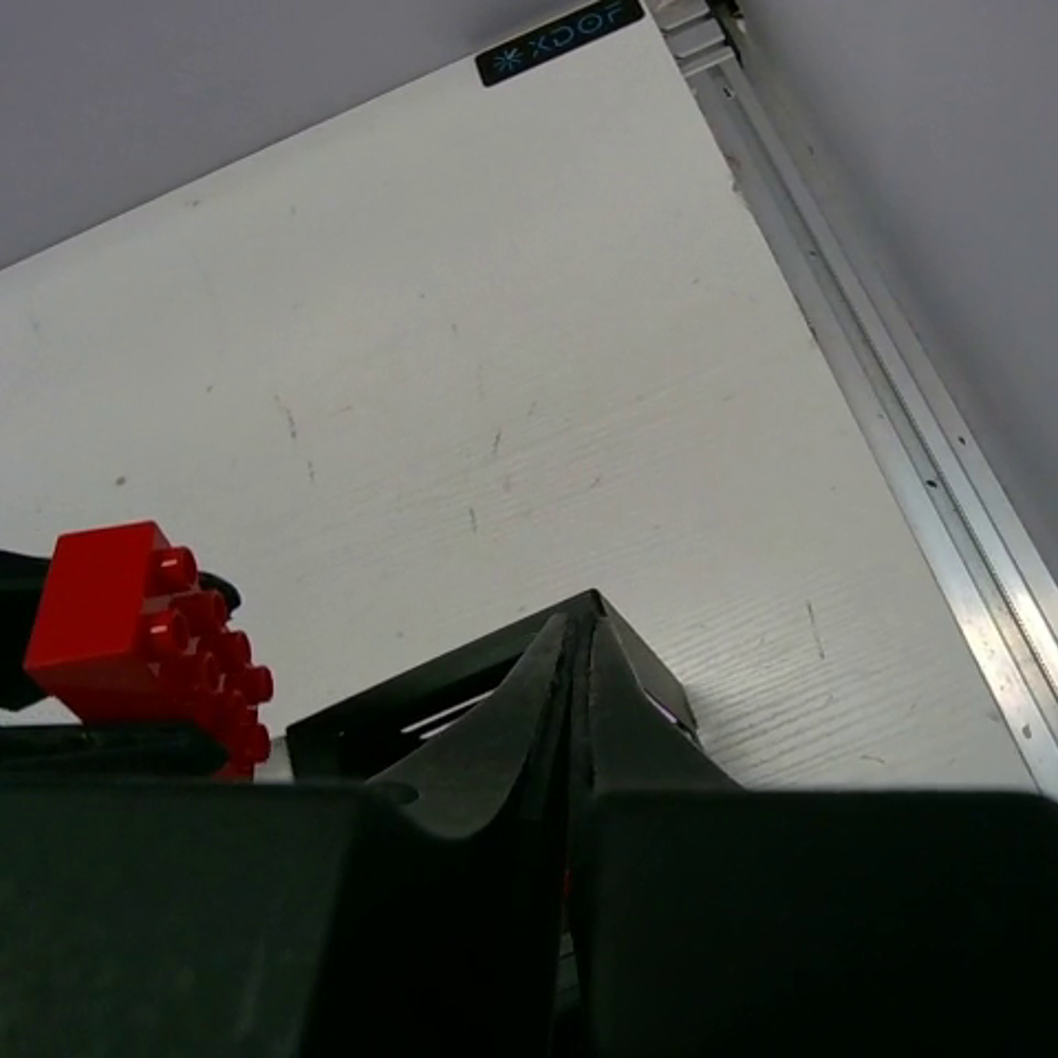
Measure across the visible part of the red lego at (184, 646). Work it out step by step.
Actual span ≈ 5.0 cm
Endpoints: (42, 594), (270, 678)
Span in the image = √((270 - 42)² + (678 - 594)²) = 243 px
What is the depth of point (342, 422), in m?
0.47
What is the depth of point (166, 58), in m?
0.51
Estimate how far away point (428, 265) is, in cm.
50.1
